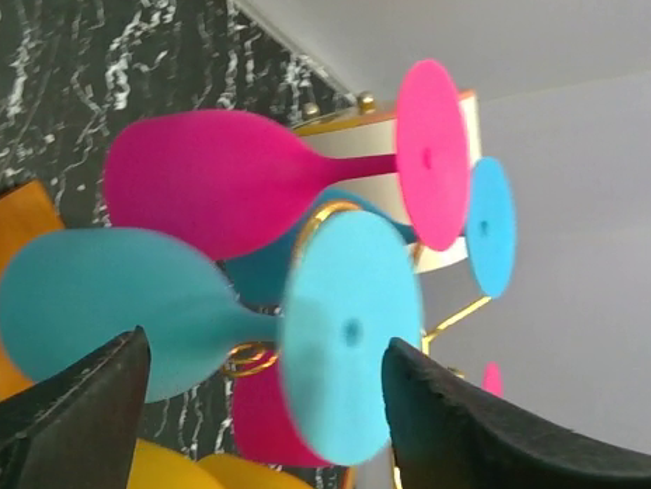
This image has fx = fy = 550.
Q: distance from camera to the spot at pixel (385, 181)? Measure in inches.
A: approximately 22.3 inches
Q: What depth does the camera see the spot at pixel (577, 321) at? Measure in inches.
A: approximately 31.9 inches
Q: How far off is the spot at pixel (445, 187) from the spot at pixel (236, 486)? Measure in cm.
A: approximately 20.2 centimeters
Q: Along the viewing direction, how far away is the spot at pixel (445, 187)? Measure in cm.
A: approximately 23.5 centimeters
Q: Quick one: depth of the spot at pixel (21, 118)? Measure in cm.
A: approximately 42.3 centimeters
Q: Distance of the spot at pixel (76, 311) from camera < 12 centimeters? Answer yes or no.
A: no
